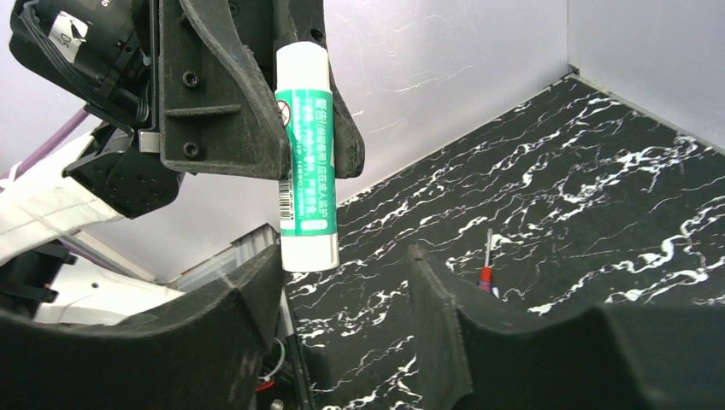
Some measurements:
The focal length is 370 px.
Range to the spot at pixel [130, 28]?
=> The depth is 20.6 cm.
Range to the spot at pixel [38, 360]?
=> The depth is 4.0 cm.
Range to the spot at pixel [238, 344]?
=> The depth is 9.4 cm.
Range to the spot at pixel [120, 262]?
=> The depth is 74.6 cm.
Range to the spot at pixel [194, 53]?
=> The depth is 15.7 cm.
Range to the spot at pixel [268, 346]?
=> The depth is 12.5 cm.
